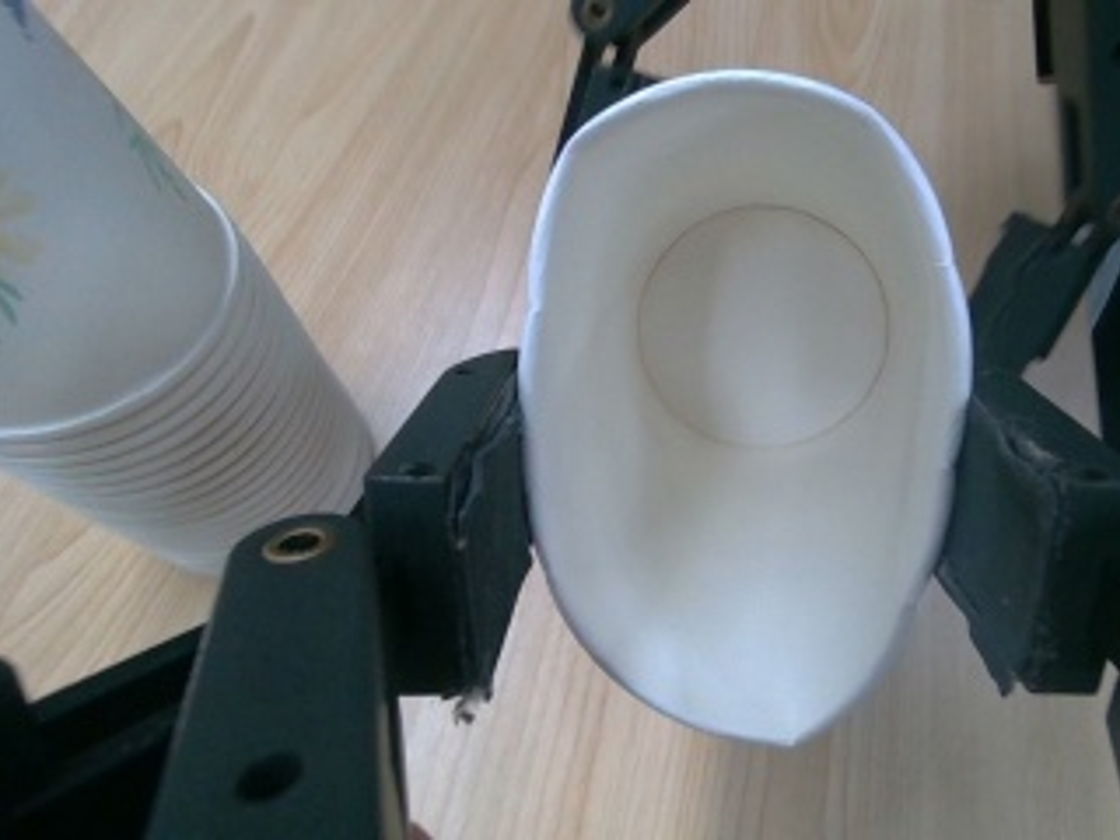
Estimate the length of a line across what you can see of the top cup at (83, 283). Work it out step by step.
Real size ≈ 6.6 cm
Endpoints: (83, 64), (83, 428)
Size in the image = 428 − 64 = 364 px
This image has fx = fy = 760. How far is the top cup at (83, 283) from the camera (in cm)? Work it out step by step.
Distance from the camera = focal length × real size / size in the image = 760 × 6.6 / 364 = 13.8 cm
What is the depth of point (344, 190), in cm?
30.4
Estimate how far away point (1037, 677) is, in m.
0.08
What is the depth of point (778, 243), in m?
0.12
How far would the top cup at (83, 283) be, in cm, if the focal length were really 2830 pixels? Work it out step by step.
Distance from the camera = focal length × real size / size in the image = 2830 × 6.6 / 364 = 51.3 cm
